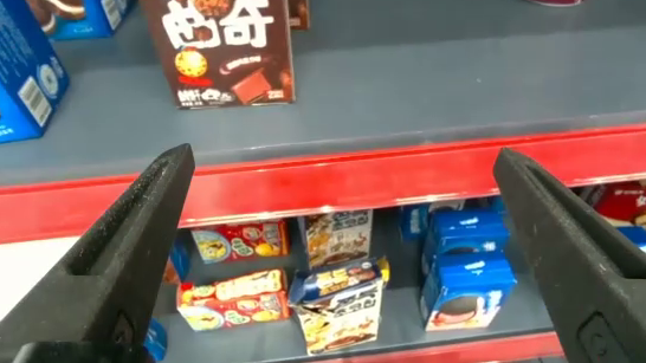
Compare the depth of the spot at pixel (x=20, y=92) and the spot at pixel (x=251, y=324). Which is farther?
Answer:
the spot at pixel (x=251, y=324)
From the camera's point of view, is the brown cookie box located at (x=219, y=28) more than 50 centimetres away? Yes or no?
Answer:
no
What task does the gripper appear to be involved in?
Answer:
It seems to be picking or arranging packaged snacks on store shelves.
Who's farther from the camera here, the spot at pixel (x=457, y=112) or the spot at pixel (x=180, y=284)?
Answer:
the spot at pixel (x=180, y=284)
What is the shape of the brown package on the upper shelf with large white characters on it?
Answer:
It is a rectangular box.
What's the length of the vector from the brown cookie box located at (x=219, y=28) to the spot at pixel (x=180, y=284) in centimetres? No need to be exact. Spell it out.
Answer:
thirty-nine centimetres
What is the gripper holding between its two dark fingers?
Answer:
Nothing
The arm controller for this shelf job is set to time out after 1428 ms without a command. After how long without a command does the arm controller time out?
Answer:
The arm controller times out after 1428 ms without a command.
